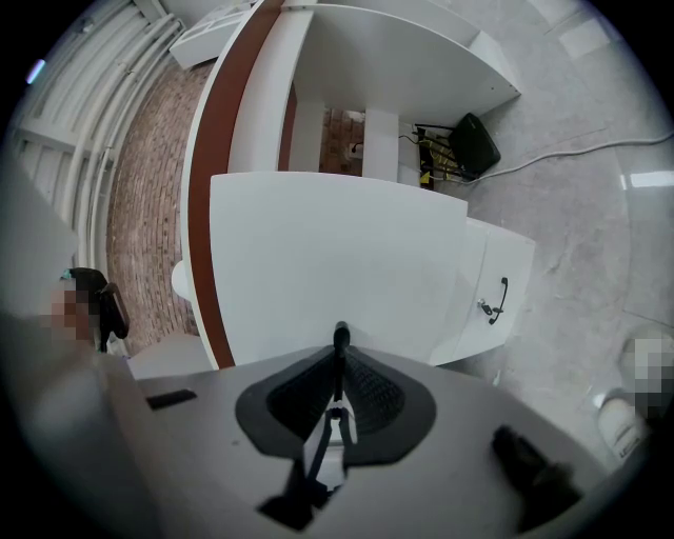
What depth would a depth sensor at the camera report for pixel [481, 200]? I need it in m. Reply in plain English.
Looking through the camera, pixel [481, 200] is about 0.451 m away.
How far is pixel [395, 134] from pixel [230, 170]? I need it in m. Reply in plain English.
As the crow flies, pixel [395, 134] to pixel [230, 170] is 0.688 m.
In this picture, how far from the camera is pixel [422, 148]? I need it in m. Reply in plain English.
Seen from the camera, pixel [422, 148] lies at a depth of 0.694 m.
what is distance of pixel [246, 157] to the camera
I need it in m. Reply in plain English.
The camera is separated from pixel [246, 157] by 0.186 m.
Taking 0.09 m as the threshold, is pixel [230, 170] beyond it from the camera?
yes
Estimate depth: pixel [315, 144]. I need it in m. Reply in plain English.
The range from the camera to pixel [315, 144] is 0.552 m.
